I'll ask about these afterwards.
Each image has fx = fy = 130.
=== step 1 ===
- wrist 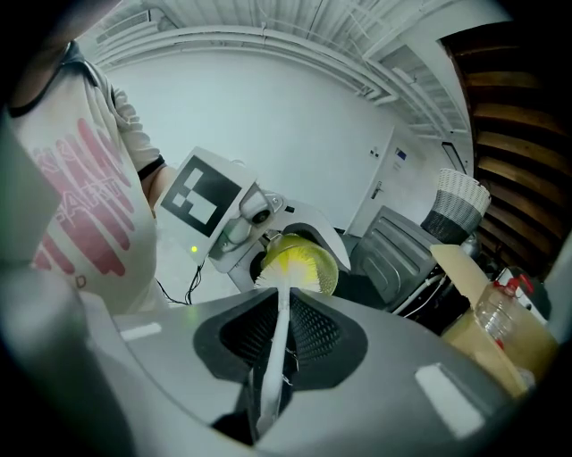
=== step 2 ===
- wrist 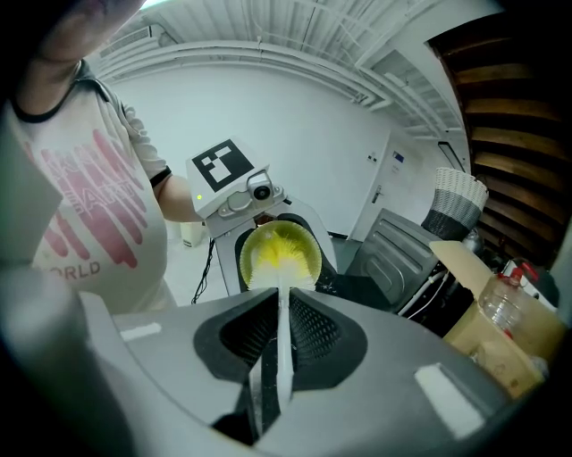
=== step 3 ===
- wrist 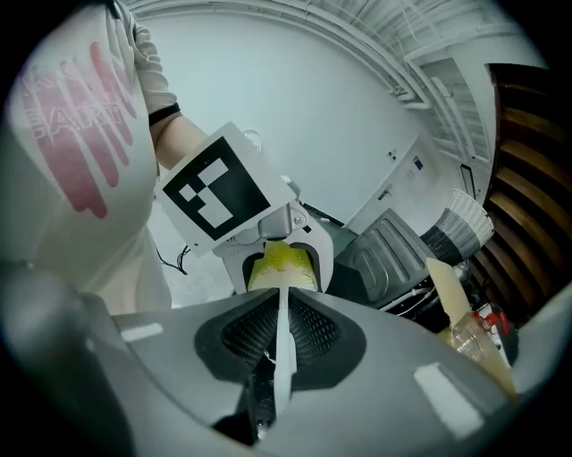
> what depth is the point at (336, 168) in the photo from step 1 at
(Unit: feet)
Its depth is about 6.1 ft.
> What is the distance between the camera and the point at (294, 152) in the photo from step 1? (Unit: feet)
Around 5.6 ft.
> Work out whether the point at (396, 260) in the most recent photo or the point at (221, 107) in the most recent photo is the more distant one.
The point at (221, 107) in the most recent photo, it's more distant.
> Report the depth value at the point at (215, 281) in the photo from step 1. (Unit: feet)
It's roughly 3.8 ft from the lens.
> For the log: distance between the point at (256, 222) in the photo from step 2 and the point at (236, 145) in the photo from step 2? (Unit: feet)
Approximately 0.3 ft.
